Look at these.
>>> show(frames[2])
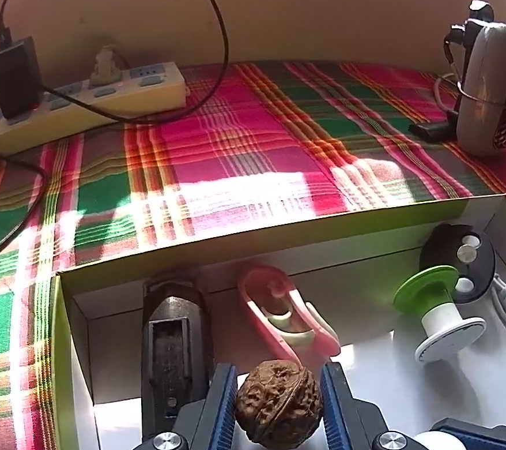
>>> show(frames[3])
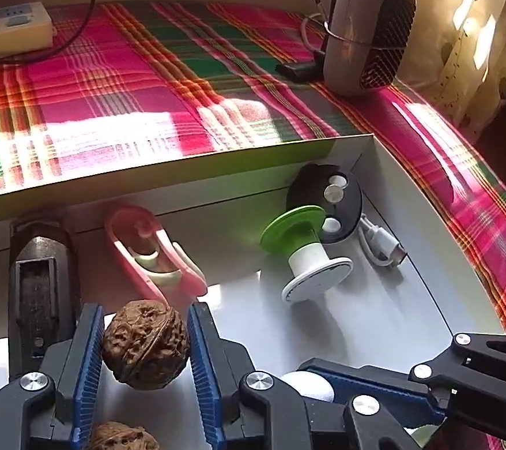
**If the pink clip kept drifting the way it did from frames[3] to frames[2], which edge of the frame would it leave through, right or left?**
right

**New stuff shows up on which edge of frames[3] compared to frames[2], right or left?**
right

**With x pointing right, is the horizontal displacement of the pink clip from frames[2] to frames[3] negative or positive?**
negative

